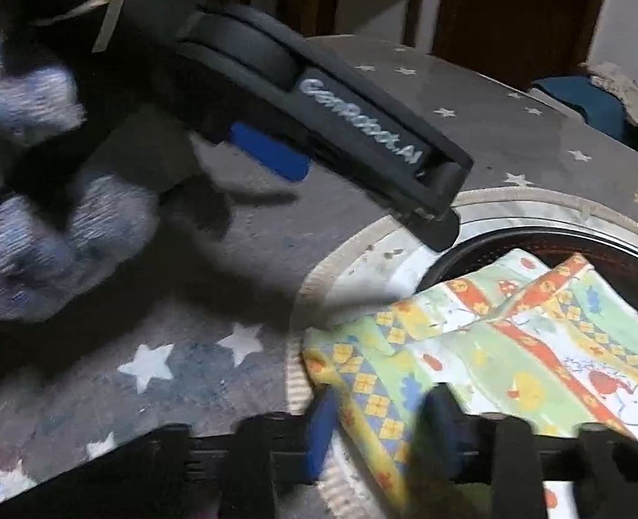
[INFO] distance from camera to the surface at (262,426): 3.6 in
[INFO] the surface at (377,252) behind the surface at (538,383) (depth): 3.4 in
[INFO] closer one (the surface at (479,165), the surface at (305,496)): the surface at (305,496)
[INFO] camera depth of the surface at (355,404): 6.1 in
